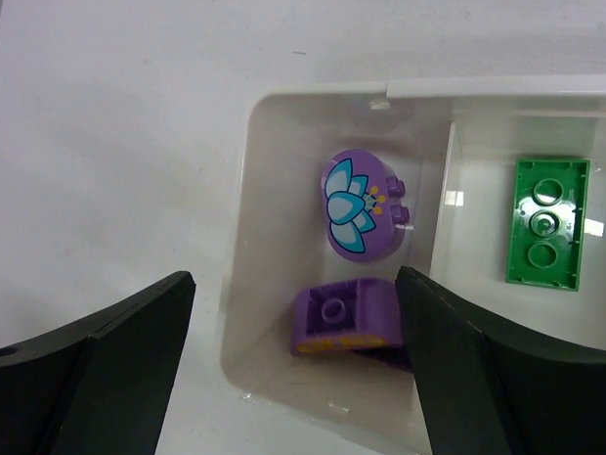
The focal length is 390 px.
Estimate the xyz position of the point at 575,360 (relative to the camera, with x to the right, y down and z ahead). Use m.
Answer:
(0.041, 0.020, 0.057)

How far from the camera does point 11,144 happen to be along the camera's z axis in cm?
41.8

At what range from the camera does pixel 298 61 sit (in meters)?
0.268

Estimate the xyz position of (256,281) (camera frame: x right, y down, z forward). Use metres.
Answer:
(-0.023, 0.027, 0.196)

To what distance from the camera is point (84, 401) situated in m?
0.079

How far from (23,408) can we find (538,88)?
0.514ft

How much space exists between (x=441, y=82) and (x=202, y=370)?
26.3cm

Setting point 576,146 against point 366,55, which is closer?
point 576,146

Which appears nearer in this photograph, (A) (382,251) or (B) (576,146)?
(B) (576,146)

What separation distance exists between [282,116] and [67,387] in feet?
0.475

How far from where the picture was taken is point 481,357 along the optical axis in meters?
0.077

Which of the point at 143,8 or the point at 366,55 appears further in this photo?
the point at 143,8

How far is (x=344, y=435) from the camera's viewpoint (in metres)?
0.153

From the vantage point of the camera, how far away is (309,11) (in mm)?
265

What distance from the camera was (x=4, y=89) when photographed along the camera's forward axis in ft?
1.395

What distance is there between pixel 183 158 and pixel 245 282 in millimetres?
163

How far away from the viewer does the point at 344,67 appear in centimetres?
25.3
